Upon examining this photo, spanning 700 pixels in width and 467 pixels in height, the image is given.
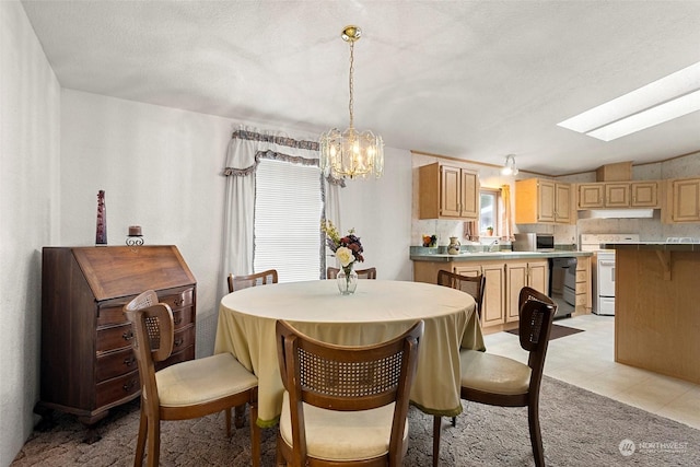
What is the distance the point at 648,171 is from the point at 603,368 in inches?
176

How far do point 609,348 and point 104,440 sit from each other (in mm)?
4599

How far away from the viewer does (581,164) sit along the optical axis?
5754mm

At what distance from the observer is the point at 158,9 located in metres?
1.93

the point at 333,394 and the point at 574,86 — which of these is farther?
the point at 574,86

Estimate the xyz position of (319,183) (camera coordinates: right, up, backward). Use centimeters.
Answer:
(-34, 56, -387)

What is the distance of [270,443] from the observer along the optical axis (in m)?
1.97

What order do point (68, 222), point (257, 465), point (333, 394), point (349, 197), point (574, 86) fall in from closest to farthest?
point (333, 394) < point (257, 465) < point (68, 222) < point (574, 86) < point (349, 197)

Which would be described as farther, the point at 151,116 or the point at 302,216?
the point at 302,216

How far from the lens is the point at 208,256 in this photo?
10.7ft

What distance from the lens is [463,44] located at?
94.6 inches

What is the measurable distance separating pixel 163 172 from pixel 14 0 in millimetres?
1453

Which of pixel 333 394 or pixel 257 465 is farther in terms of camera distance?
pixel 257 465

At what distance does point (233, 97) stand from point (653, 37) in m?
3.27

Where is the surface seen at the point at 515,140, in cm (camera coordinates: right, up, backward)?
(215, 120, -446)

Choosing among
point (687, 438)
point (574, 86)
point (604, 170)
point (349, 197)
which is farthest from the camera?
point (604, 170)

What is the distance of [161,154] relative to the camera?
10.1 feet

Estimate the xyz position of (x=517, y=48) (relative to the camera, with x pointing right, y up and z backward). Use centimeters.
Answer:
(122, 134, -250)

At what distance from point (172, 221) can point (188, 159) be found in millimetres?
596

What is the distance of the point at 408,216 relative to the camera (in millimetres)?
4648

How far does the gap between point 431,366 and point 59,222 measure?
288 centimetres

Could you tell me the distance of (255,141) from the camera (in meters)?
3.46

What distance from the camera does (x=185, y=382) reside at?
5.37 feet
